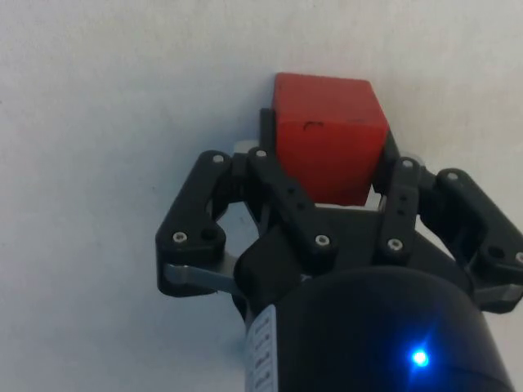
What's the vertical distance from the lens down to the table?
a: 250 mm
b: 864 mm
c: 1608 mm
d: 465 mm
a
